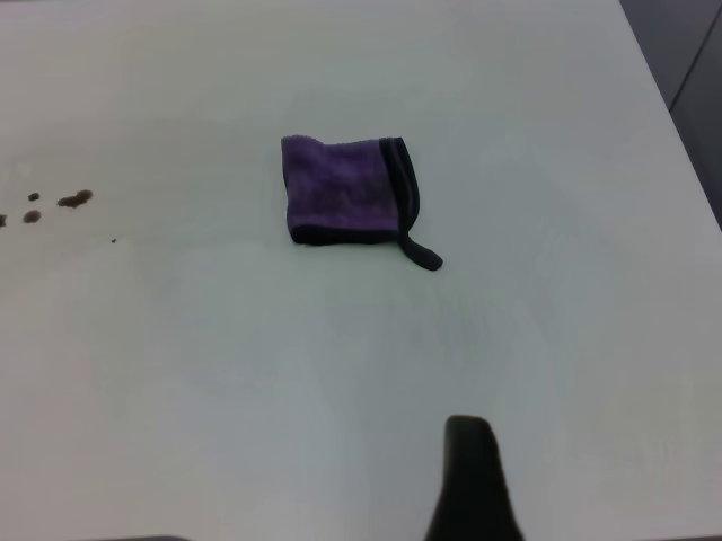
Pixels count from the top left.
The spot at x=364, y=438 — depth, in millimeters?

About 486mm.

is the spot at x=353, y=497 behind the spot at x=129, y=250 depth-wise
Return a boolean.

False

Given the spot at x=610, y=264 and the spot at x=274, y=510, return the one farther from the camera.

The spot at x=610, y=264.

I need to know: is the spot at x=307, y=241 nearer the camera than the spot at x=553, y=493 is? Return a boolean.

False

